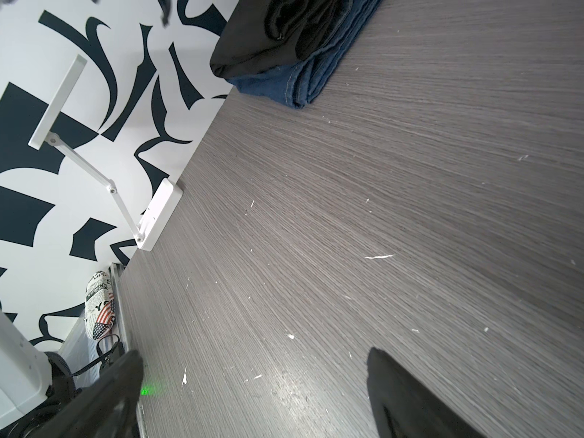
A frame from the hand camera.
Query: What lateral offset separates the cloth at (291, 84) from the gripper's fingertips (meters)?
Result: 0.042 m right.
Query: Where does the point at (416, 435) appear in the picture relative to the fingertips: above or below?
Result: In the picture, the point at (416, 435) is below the fingertips.
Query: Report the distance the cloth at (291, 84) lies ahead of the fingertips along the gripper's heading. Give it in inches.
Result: The cloth at (291, 84) is 12.5 in ahead.
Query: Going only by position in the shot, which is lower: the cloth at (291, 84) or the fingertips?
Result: In the shot, the fingertips appear lower than the cloth at (291, 84).
